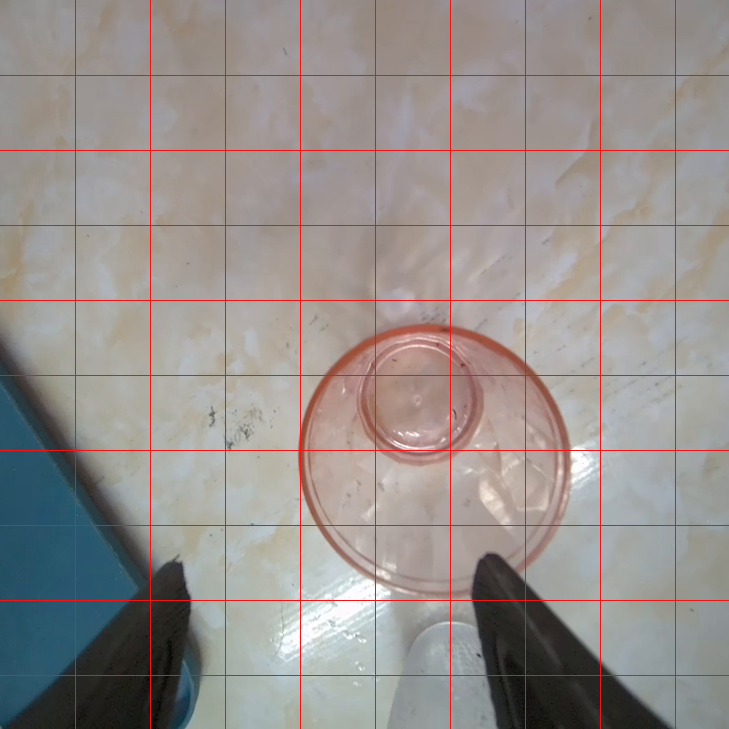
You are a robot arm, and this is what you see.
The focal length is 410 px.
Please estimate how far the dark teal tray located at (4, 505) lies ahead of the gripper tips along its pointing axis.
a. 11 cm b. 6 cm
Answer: a
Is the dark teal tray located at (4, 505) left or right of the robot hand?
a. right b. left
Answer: b
